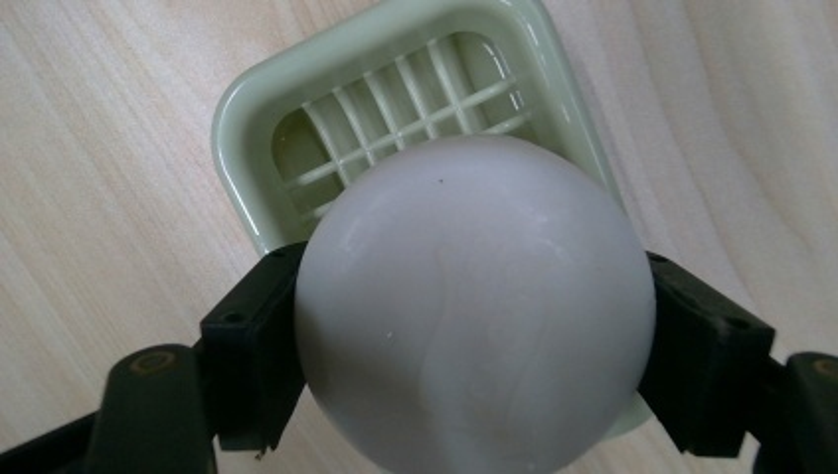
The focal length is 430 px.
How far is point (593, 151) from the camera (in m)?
0.097
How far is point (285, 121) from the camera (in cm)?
11.4
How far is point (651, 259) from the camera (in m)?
0.088
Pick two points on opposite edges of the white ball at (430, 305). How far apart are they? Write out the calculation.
True span: about 6.1 cm
Edges: (297, 305), (653, 305)
Span in pixels = 653 - 297 = 356 px
